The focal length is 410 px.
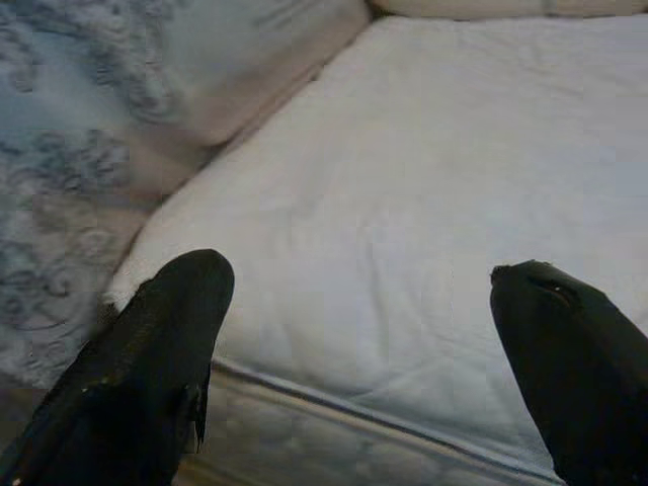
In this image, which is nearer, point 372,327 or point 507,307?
point 507,307

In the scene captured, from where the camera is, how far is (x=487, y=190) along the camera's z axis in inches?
19.19

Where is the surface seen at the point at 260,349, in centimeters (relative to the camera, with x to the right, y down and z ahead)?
(-6.0, 9.3, 36.7)

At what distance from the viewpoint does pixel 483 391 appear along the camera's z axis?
0.332 metres

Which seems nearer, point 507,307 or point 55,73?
point 507,307

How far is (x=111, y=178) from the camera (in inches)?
17.43

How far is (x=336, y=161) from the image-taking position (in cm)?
54.7

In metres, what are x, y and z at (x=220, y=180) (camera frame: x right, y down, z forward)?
(-0.138, -0.081, 0.525)

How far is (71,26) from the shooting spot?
392mm

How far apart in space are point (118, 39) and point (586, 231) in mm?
533

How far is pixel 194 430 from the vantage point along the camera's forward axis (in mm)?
81

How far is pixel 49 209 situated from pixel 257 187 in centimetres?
21.6

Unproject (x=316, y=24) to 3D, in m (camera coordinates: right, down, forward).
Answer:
(-0.027, -0.474, 0.887)

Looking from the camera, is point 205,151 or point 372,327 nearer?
point 372,327

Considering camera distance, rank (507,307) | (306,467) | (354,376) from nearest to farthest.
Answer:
(507,307) → (354,376) → (306,467)

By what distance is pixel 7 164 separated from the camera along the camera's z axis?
0.347 meters

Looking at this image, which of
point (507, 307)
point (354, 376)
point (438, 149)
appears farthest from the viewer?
point (438, 149)

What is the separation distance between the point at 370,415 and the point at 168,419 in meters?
0.317

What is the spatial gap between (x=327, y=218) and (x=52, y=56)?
300 mm

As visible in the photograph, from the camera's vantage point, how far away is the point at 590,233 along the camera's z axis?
0.428 metres

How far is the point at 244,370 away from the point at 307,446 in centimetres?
9.8

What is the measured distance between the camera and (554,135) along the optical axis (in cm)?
59.9

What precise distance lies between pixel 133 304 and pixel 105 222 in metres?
0.411
